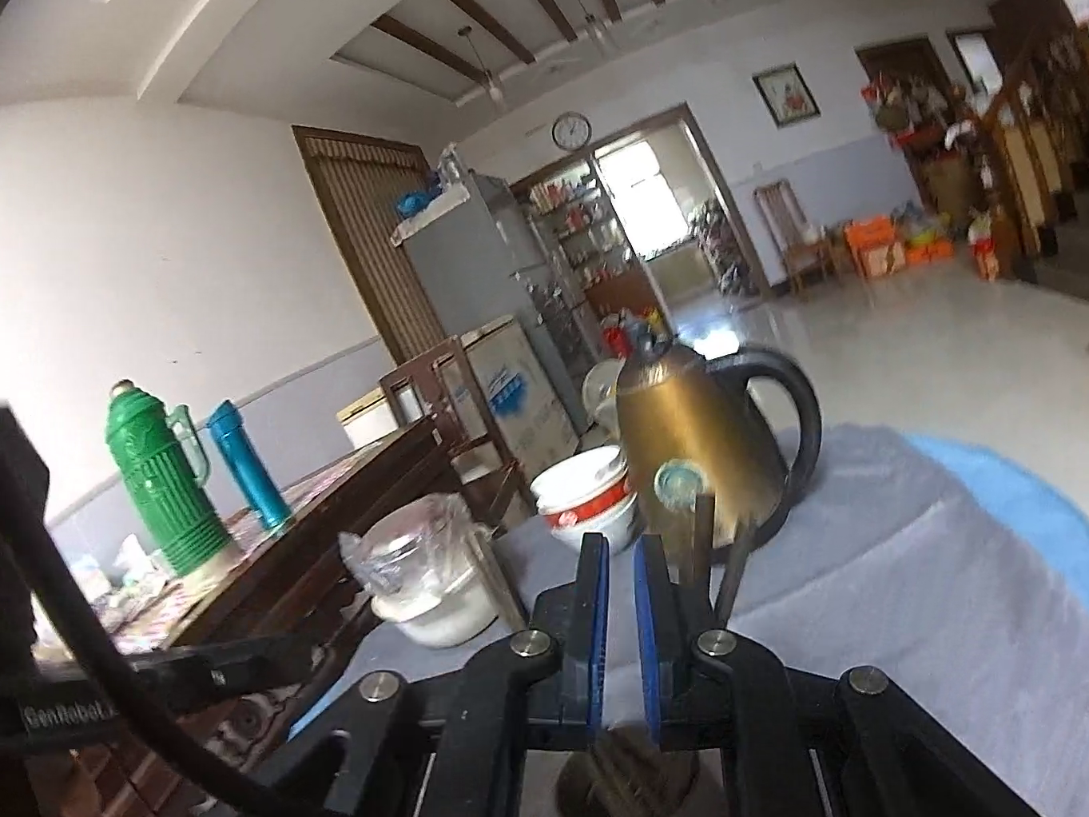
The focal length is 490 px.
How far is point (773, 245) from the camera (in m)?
4.22
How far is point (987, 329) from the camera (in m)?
1.85
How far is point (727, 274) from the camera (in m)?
4.68
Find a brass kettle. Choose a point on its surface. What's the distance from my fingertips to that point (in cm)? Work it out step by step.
Where the fingertips would meet: at (617, 552), depth ≈ 12.9 cm
Brass kettle: at (692, 428), depth ≈ 45.6 cm
Forward = object depth - fingertip depth = 45.6 - 12.9 = 32.7 cm
Right of the fingertips ≈ 7.2 cm
Down from the fingertips ≈ -2.6 cm
Distance = √(forward² + right² + down²) = √(32.7² + 7.2² + (-2.6)²) = 33.6 cm
